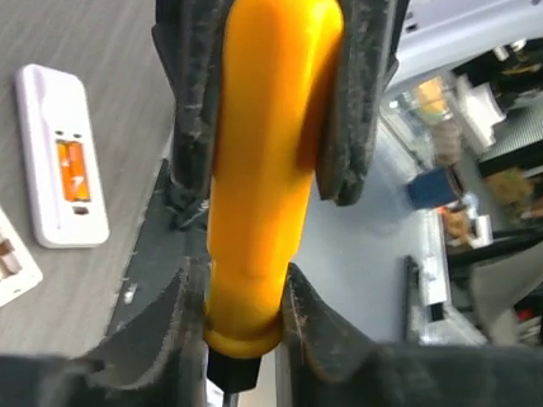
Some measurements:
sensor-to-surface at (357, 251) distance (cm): 65.8
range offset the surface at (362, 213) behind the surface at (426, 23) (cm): 34.0
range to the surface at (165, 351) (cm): 7.6
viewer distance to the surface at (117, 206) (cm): 37.8
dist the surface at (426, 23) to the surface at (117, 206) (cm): 26.9
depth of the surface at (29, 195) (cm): 32.2
